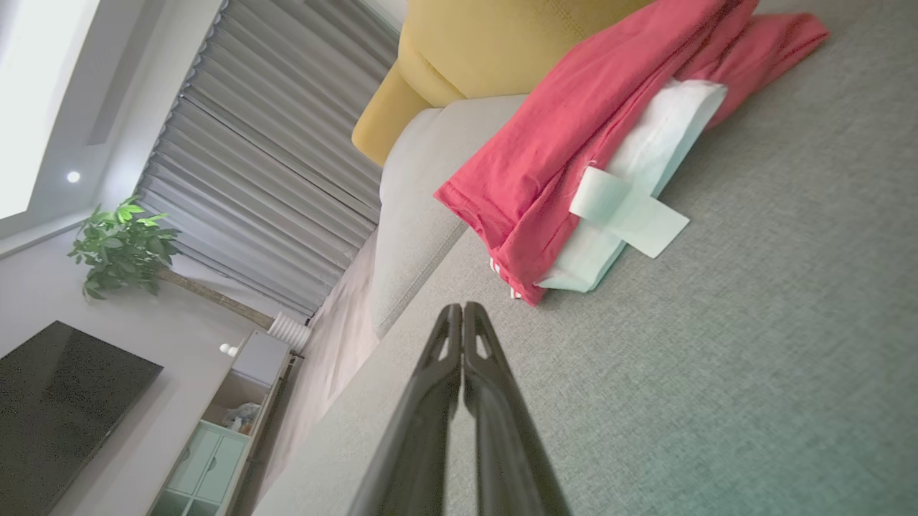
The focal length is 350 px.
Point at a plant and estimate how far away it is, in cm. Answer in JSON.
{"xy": [122, 243], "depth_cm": 256.5}
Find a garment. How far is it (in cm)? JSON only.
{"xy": [574, 157], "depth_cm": 20.5}
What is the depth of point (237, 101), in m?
3.096
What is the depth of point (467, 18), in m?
0.658
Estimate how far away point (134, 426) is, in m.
2.134
